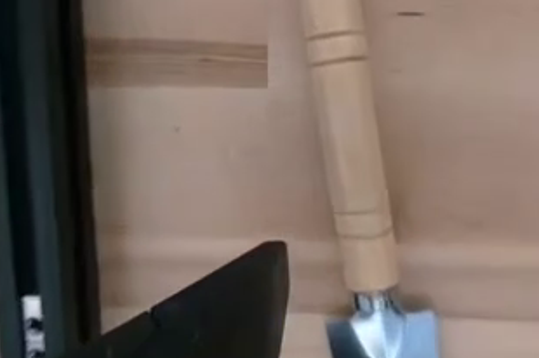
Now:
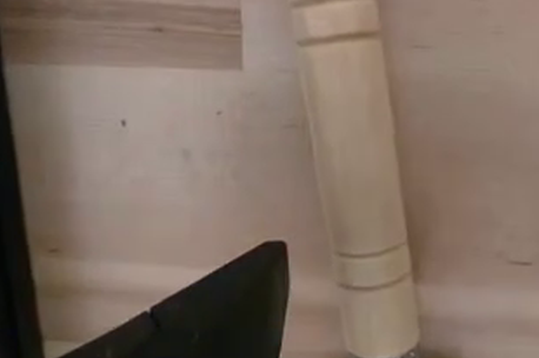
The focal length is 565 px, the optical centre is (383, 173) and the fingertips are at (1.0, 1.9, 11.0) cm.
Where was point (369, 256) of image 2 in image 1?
[361, 213]
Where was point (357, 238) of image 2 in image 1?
[352, 201]
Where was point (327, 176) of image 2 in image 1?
[331, 158]
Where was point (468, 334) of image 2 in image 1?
[437, 279]
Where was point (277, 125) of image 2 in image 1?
[292, 126]
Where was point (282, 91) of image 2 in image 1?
[296, 101]
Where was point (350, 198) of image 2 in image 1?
[347, 173]
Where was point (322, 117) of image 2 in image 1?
[328, 115]
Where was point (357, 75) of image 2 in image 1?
[353, 86]
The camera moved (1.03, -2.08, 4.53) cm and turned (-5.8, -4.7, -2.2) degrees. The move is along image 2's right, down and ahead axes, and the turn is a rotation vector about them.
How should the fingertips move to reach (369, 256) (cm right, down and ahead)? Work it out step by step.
Same point in image 1: (361, 213)
Lens distortion: small
Corrected for the turn = (361, 213) rotated by (5.8, 4.7, 2.2) degrees = (407, 156)
Shift in y = 156 - 256 = -100 px
Pixels from centre = 156 - 173 = -17 px
Depth = (focal length * move down - pixels from centre * move ahead) / shift = (565 * (-2.08) - (-17) * 4.53) / (-100) = (-1175.2 - (-77.01)) / (-100) = -1098.19 / (-100) = 11.0 cm
Right of the camera = (x - centre x) * depth / focal length = (369 - 383) * 11.0 / 565 = -0.3 cm
Down from the camera = (y - centre y) * depth / focal length = (256 - 173) * 11.0 / 565 = 1.6 cm
Offset = (right, down, depth) - fingertips = (-0.3, 1.6, 11.0) - (1.0, 1.9, 11.0) = (-1.3, -0.3, 0.0) cm
If I closed now, would that point be between the fingertips? yes
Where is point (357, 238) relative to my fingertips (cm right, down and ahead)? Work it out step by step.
Same point in image 1: (352, 201)
Lens distortion: small
Corrected for the turn = (352, 201) rotated by (5.8, 4.7, 2.2) degrees = (398, 143)
Shift in y = 143 - 238 = -95 px
Pixels from centre = 143 - 173 = -30 px
Depth = (focal length * move down - pixels from centre * move ahead) / shift = (565 * (-2.08) - (-30) * 4.53) / (-95) = (-1175.2 - (-135.9)) / (-95) = -1039.3 / (-95) = 10.9 cm
Right of the camera = (x - centre x) * depth / focal length = (357 - 383) * 10.9 / 565 = -0.5 cm
Down from the camera = (y - centre y) * depth / focal length = (238 - 173) * 10.9 / 565 = 1.3 cm
Offset = (right, down, depth) - fingertips = (-0.5, 1.3, 10.9) - (1.0, 1.9, 11.0) = (-1.5, -0.6, -0.1) cm
If I closed now, would that point be between the fingertips? yes
